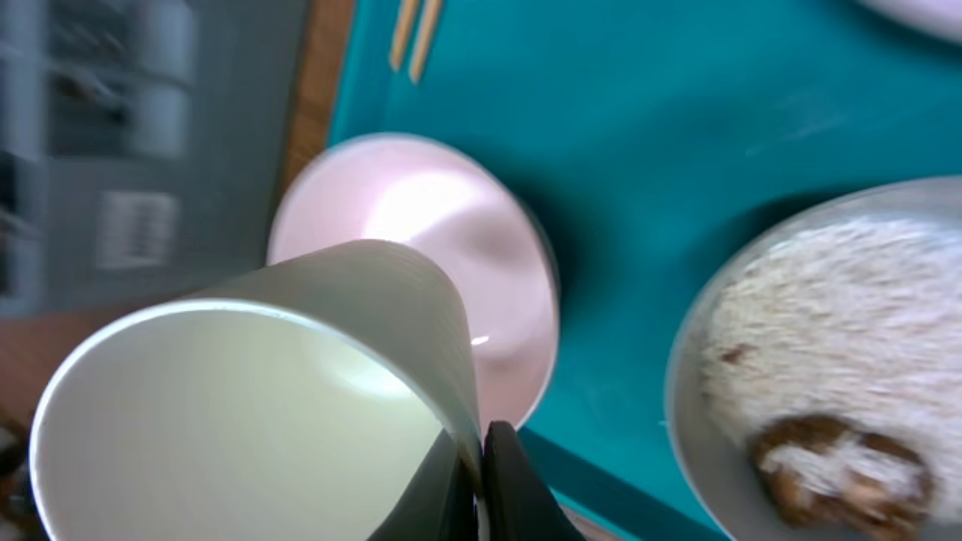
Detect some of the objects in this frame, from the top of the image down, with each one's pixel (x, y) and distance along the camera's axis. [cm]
wooden chopstick: [418, 59]; 20.2 cm
gray plastic box: [143, 142]; 18.7 cm
white plate: [426, 196]; 18.8 cm
gray bowl: [720, 477]; 15.3 cm

